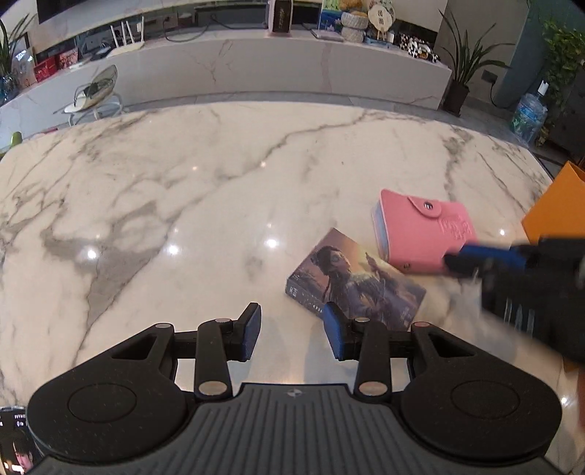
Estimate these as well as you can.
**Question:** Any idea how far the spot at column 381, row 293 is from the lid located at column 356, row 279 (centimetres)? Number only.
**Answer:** 1.9

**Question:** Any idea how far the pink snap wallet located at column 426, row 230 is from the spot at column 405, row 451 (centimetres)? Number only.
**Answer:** 20.7

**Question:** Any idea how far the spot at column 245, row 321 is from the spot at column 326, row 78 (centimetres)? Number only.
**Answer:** 141.2

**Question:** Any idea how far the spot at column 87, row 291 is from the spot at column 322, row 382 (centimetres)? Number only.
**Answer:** 19.6

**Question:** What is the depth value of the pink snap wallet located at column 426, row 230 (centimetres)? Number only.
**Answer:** 21.5

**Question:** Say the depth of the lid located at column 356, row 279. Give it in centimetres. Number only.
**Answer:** 17.3

